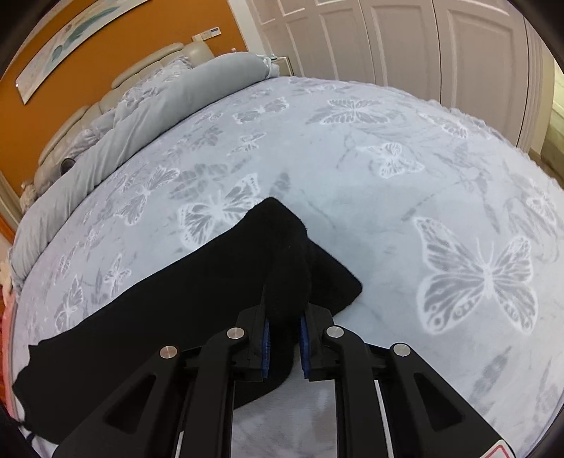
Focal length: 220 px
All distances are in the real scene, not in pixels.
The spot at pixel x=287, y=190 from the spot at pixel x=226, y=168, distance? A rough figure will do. 12 centimeters or so.
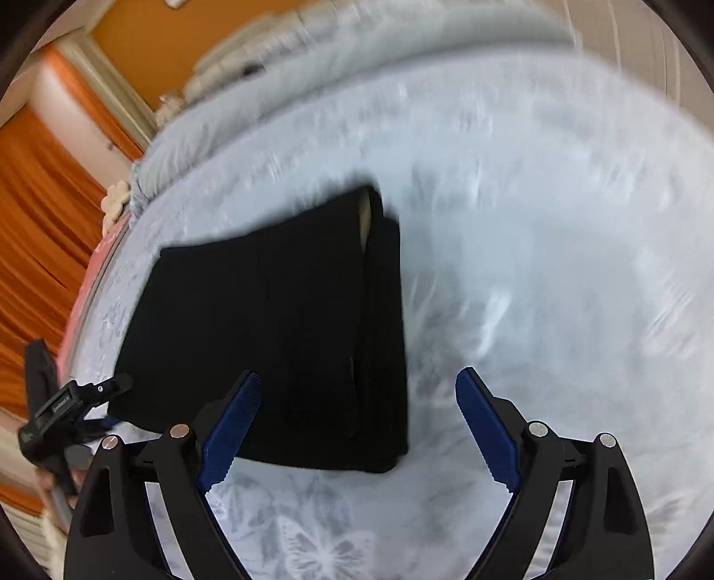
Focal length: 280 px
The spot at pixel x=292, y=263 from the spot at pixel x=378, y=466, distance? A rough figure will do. 18 centimeters or so.
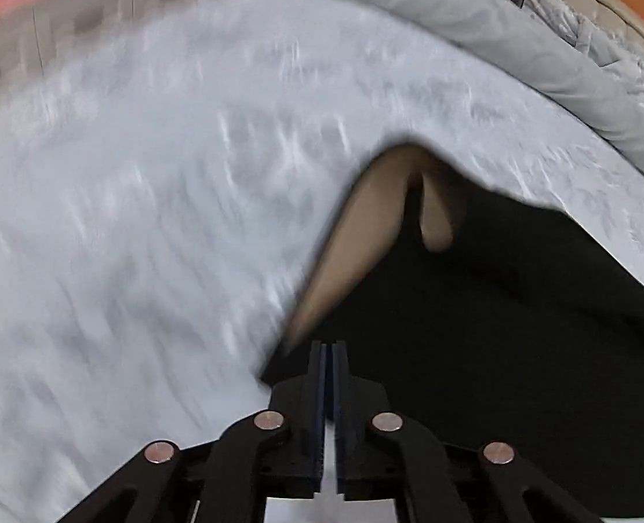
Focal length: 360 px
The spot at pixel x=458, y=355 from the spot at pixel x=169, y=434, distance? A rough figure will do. 17 centimeters or so.
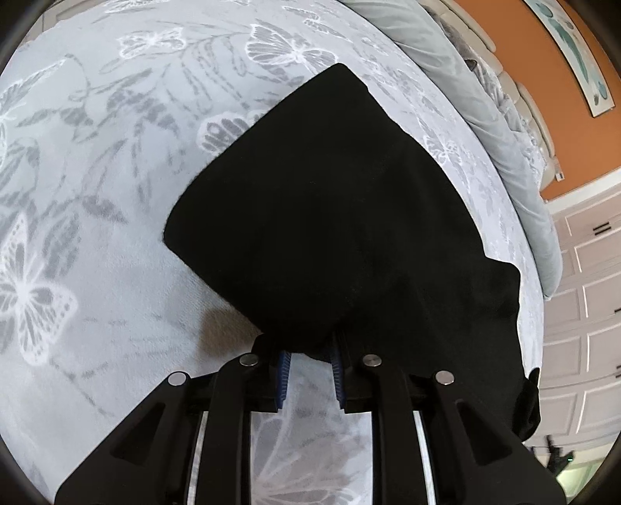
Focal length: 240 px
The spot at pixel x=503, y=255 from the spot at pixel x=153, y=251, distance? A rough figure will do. 54 centimeters or so.
